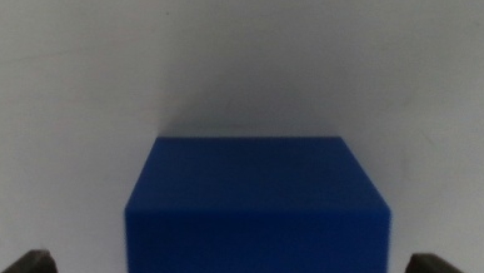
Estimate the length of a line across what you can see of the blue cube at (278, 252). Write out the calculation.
Actual size: about 5.5 cm
Opposite edges: (126, 252), (388, 252)
Size in pixels = 388 - 126 = 262 px
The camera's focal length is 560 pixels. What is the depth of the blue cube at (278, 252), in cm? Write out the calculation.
Distance from the camera = focal length * actual size / size in pixels = 560 * 5.5 / 262 = 11.8 cm
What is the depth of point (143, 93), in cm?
17.1
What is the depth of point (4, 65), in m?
0.171
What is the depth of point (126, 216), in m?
0.119
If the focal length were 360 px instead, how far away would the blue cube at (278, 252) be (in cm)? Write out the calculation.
Distance from the camera = focal length * actual size / size in pixels = 360 * 5.5 / 262 = 7.6 cm
